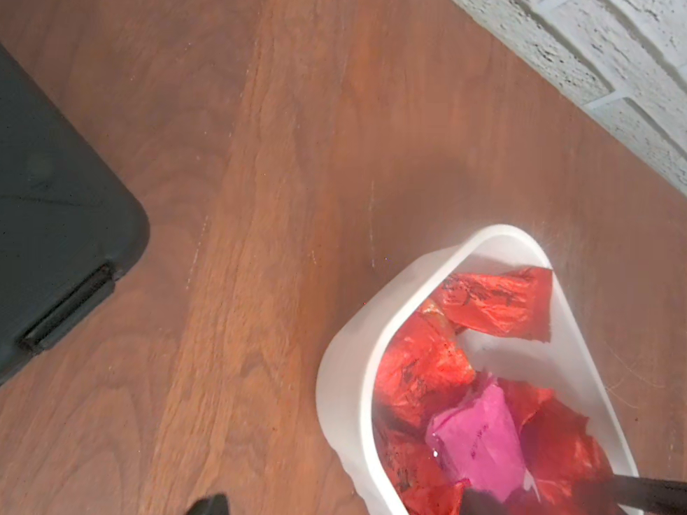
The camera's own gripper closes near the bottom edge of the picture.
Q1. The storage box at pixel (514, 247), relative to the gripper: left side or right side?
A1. Right

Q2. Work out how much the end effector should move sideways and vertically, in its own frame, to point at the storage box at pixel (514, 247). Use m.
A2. 0.100 m right, then 0.042 m down

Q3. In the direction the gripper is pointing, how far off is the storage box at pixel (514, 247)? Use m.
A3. 0.189 m

